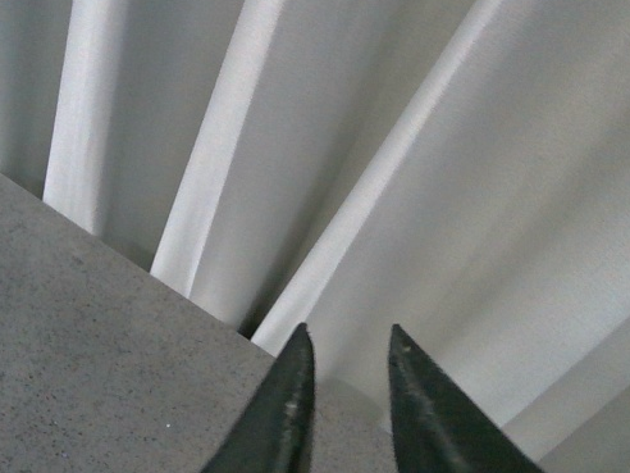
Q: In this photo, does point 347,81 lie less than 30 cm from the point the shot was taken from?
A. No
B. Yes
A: A.
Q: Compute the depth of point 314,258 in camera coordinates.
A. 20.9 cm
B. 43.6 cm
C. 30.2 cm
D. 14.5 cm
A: B.
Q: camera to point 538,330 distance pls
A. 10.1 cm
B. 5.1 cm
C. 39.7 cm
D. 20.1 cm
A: C.
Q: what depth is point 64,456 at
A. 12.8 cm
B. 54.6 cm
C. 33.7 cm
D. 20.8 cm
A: C.
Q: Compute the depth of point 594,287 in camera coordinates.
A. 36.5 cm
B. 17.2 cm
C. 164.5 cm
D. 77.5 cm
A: A.
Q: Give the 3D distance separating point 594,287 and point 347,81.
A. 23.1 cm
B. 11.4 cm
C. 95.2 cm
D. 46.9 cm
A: A.
